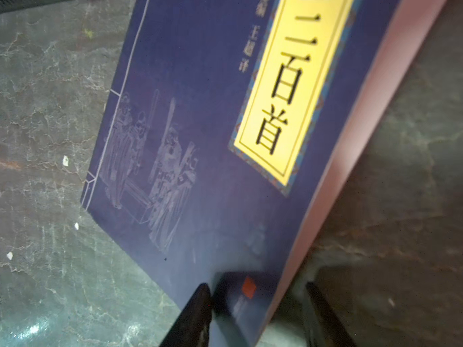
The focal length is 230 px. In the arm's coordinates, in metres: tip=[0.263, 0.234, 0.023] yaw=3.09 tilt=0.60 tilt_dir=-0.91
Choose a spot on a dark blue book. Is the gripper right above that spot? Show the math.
Dark blue book: at (256, 79)
Spot straight below the gripper: (257, 298)
Error right in the picture ~ 0.003 m
Error up in the picture ~ 0.083 m
Picture right, in the arm's axes = (cos(yaw), sin(yaw)) = (cos(3.09), sin(3.09)) = (-0.999, 0.052)
Picture up, in the arm's axes = (-sin(yaw), cos(yaw)) = (-0.052, -0.999)
Move = error right * picture right + error up * picture up = 0.003 * (-0.999, 0.052) + 0.083 * (-0.052, -0.999) = (-0.007, -0.083) m
Goal = tip + move = (0.263, 0.234) + (-0.007, -0.083) = (0.256, 0.151) m
Distance to move = sqrt((-0.007)**2 + (-0.083)**2) = 0.083 m
Lined up (within 0.02 m)? 0.083 >= 0.02, so no
